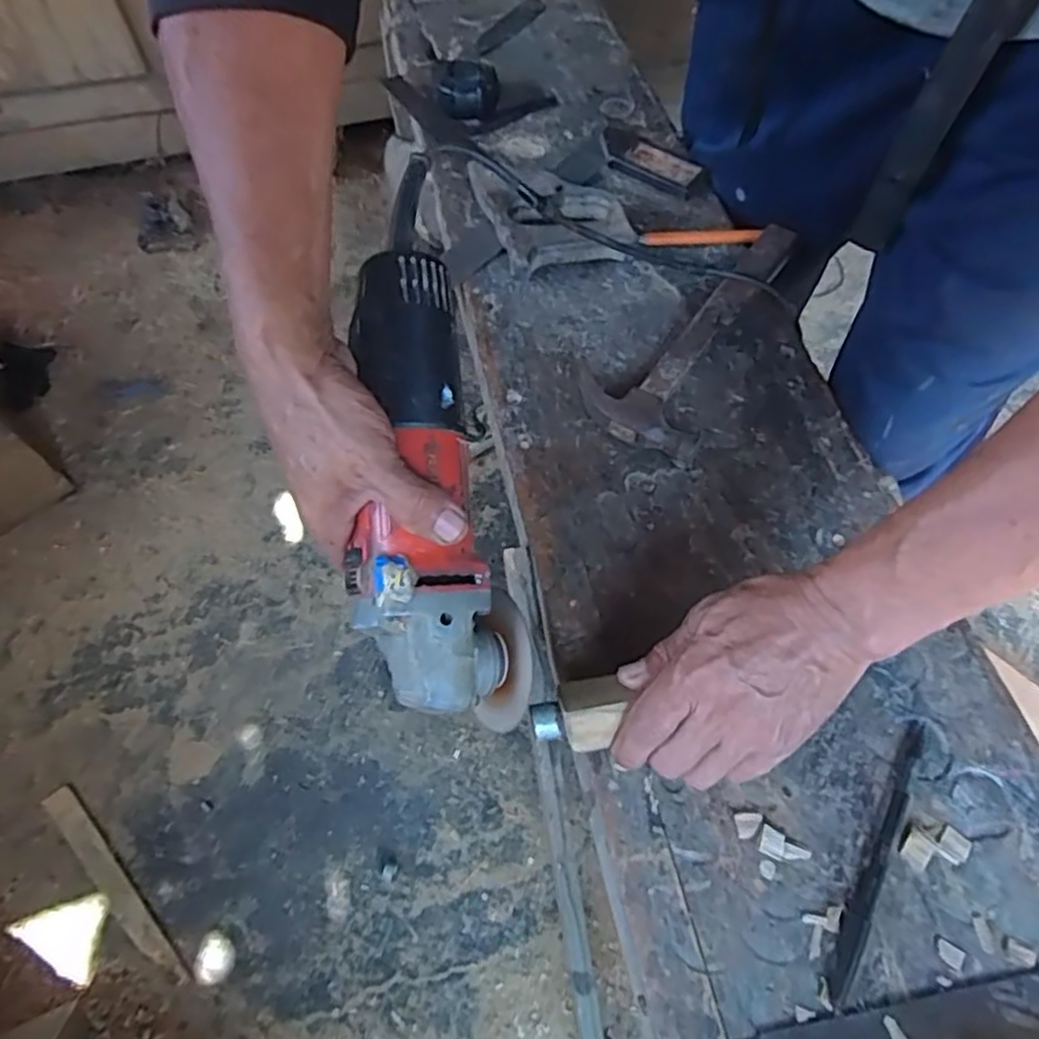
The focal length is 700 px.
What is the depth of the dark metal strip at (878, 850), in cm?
36.9
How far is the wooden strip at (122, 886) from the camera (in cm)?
77.2
